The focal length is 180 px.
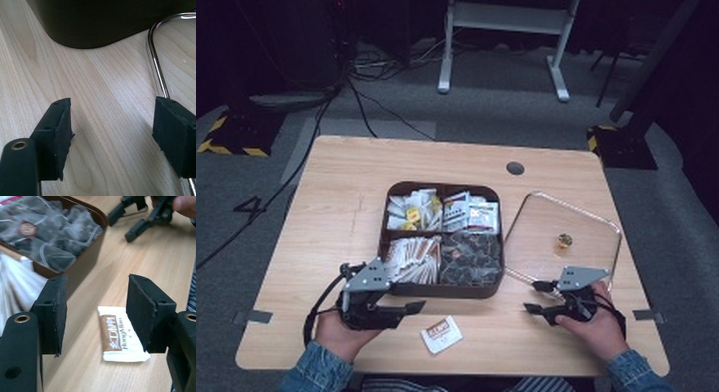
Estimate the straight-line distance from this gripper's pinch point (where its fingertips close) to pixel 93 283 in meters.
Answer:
0.14

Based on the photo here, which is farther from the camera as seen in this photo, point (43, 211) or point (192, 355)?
point (43, 211)

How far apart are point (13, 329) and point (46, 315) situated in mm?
15

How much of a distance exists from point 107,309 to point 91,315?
2.2 cm

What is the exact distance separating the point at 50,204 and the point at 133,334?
0.21m

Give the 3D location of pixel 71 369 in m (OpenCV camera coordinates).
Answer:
(-0.026, 0.074, 0.171)

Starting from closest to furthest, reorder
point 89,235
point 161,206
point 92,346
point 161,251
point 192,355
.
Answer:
point 192,355 < point 92,346 < point 89,235 < point 161,206 < point 161,251

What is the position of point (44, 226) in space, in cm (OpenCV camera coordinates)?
(-6.3, -7.9, 20.4)

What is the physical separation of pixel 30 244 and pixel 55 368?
0.13 metres

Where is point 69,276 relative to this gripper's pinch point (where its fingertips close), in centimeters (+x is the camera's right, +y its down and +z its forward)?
(-2.6, -1.3, 6.8)

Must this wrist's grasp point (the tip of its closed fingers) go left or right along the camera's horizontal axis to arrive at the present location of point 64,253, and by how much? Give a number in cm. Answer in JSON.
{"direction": "left", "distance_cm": 3.2}

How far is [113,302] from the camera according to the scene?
233mm

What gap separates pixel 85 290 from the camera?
0.769 ft

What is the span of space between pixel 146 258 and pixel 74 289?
149mm

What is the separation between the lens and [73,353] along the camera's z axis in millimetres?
181

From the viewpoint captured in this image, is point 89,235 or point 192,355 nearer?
point 192,355

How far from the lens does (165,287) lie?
27.3 cm

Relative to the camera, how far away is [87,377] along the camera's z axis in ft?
0.56

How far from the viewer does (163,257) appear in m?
0.32

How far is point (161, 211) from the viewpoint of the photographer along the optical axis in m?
0.30

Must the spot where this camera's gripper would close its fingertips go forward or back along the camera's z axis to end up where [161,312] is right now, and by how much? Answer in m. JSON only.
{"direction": "back", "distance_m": 0.027}

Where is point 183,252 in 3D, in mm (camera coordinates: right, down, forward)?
(158, -77, 342)

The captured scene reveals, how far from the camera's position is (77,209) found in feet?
0.79

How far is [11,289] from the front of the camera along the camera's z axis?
0.15 metres

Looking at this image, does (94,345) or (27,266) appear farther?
(94,345)

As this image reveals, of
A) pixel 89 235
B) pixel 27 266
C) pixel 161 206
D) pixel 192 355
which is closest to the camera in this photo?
pixel 192 355
